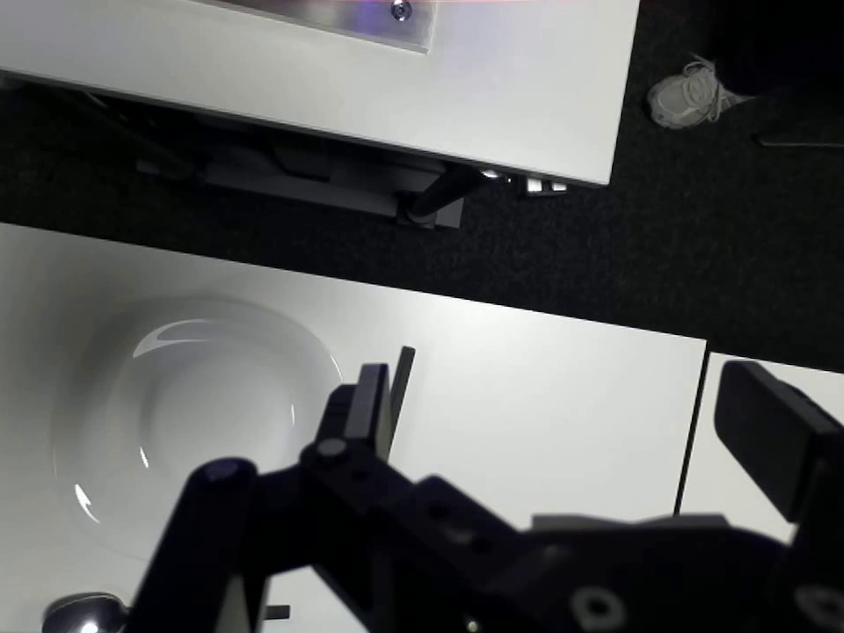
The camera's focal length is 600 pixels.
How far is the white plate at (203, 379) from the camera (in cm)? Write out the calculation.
Actual span ~ 23.3 cm
Edge pixels: (56, 486), (300, 326)
Span in the image = sqrt((300 - 56)**2 + (486 - 326)**2) = 292 px
Distance = focal length * actual span / span in the image = 600 * 23.3 / 292 = 47.9 cm
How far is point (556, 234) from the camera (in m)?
1.358
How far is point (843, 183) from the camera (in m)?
1.453
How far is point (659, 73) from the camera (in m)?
1.373
